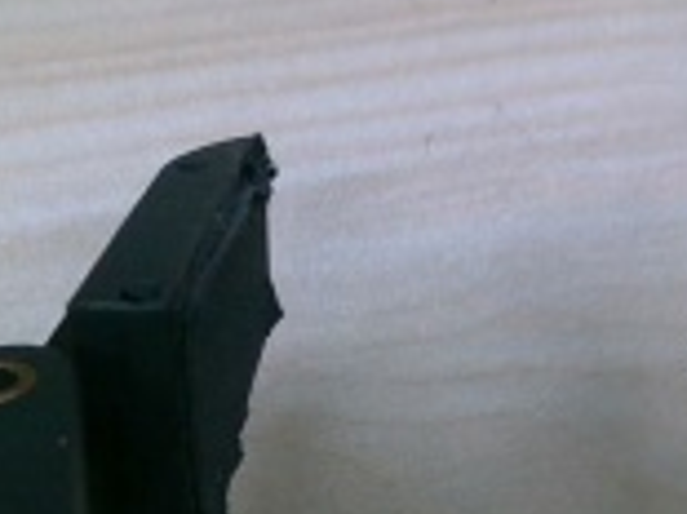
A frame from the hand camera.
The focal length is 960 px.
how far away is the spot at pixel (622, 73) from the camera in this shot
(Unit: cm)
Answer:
Maybe 13.9 centimeters.
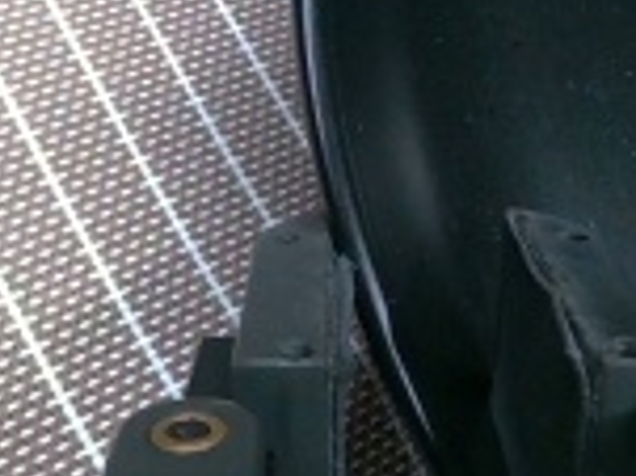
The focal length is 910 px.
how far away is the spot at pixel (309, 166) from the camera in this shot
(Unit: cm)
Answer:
Maybe 14.3 centimeters.
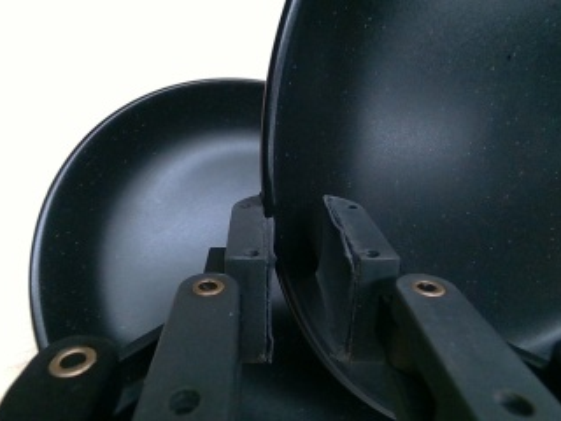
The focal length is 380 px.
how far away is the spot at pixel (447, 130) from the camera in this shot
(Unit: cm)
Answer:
Maybe 14.4 centimeters.
